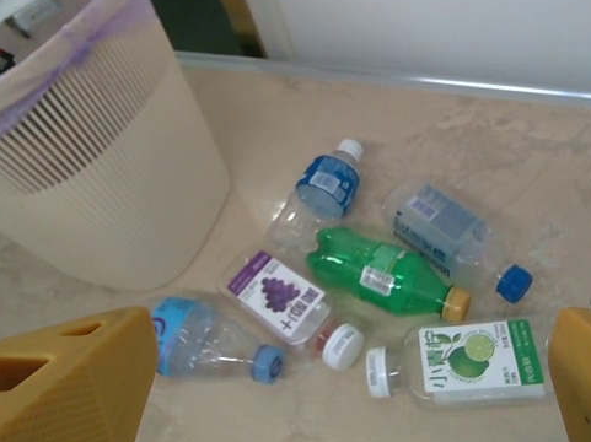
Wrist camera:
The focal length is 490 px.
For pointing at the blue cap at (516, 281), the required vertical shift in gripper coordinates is down.
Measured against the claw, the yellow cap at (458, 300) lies right.
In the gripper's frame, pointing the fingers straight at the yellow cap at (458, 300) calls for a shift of 9.3 centimeters right and 23.1 centimeters down.
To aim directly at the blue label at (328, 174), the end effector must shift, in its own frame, down.
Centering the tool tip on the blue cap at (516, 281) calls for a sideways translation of 14.7 centimeters right.
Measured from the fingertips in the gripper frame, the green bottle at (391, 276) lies 3.5 centimeters right, 22.1 centimeters down and 27.4 centimeters forward.
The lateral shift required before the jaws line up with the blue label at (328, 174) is 2.7 centimeters left.
